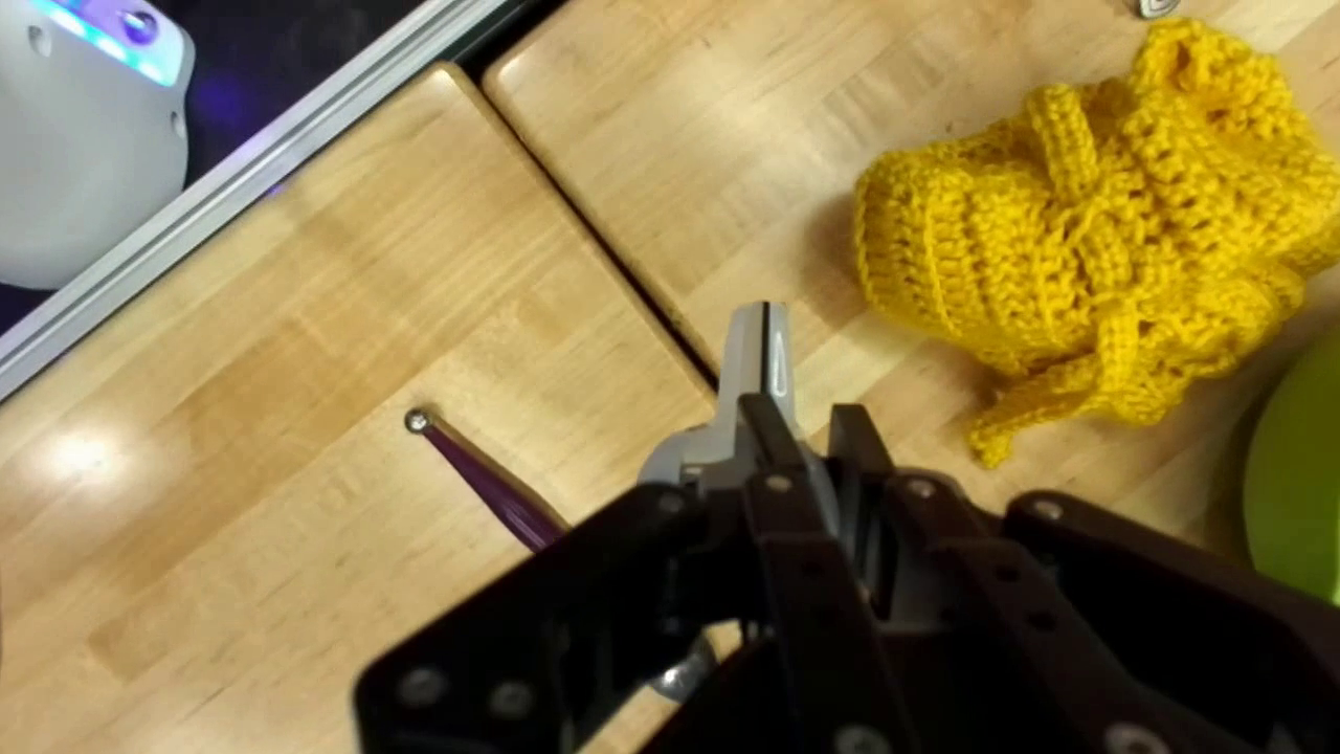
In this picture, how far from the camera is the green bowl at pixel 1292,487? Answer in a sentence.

It's about 0.261 m away.

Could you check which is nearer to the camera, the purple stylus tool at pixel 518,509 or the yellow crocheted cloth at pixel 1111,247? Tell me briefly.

Closer: the yellow crocheted cloth

